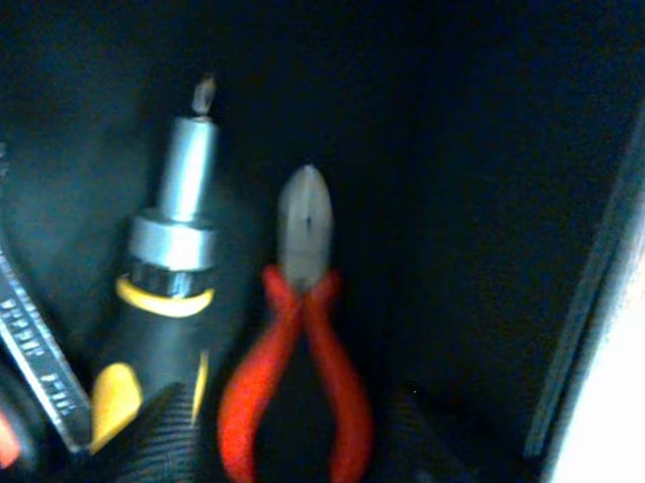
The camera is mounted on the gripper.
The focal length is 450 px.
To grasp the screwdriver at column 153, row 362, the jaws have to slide left.
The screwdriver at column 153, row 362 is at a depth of 11.7cm.
